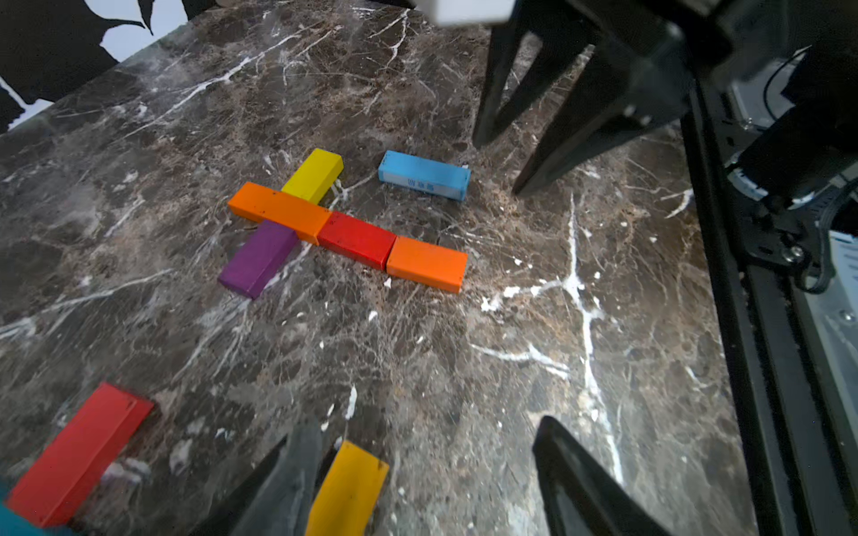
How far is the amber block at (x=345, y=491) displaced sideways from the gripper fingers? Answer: It comes to 4.1 centimeters to the left.
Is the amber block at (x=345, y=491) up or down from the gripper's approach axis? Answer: Go down.
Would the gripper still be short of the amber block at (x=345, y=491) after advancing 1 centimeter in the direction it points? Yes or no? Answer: yes
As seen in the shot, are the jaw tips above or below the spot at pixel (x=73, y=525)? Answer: In the shot, the jaw tips are above the spot at pixel (x=73, y=525).
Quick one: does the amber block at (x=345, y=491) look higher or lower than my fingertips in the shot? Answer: The amber block at (x=345, y=491) is lower in the shot.
